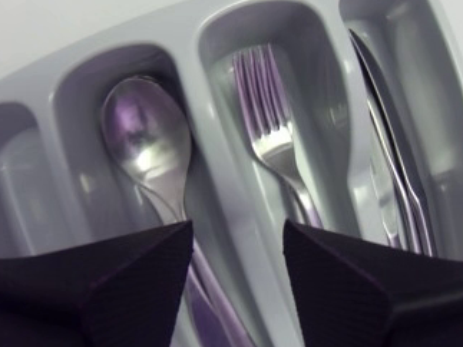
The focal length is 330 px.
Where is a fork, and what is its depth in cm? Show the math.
Pixel: (263, 96)
Endpoints: (251, 147), (292, 135)
Size in pixels = √((292 − 251)² + (147 − 135)²) = 43 px
True size ≈ 2.3 cm
Distance from the camera = focal length × true size / size in pixels = 330 × 2.3 / 43 = 17.7 cm
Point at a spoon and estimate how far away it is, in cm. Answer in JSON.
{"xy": [145, 124], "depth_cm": 15.1}
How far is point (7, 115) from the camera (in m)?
0.132
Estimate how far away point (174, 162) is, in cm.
16.2
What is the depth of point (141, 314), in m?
0.078
